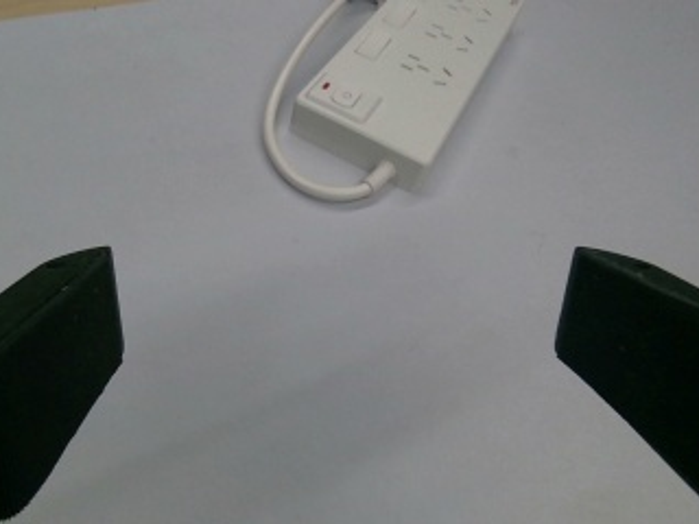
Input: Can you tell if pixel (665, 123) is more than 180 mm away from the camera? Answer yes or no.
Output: yes
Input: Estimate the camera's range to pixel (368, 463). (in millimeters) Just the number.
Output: 195
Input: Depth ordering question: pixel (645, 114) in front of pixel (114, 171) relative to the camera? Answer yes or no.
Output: no
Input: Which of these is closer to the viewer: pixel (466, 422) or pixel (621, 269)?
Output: pixel (621, 269)
